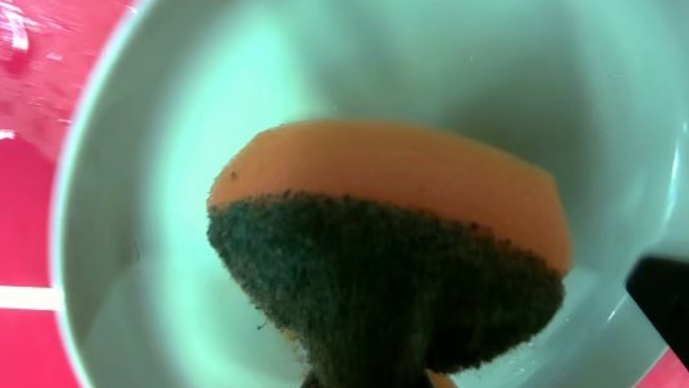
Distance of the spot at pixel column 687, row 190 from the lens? Approx. 12.9 cm.
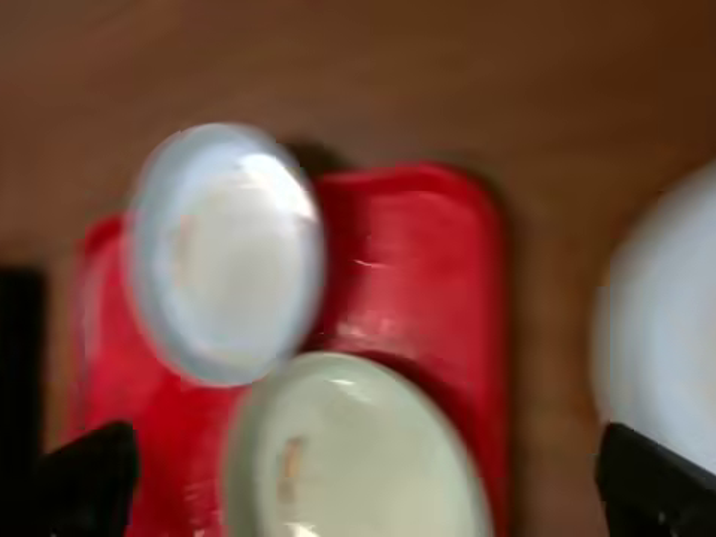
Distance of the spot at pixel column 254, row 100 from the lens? Approx. 35.5 cm.
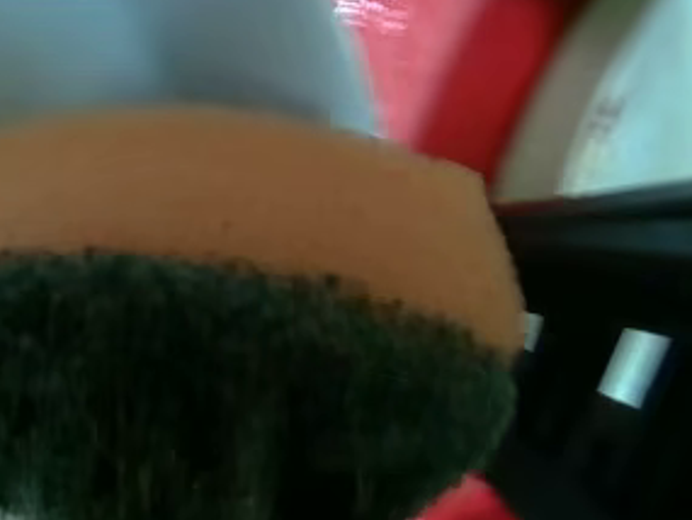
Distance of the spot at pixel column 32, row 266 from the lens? Approx. 6.1 cm.
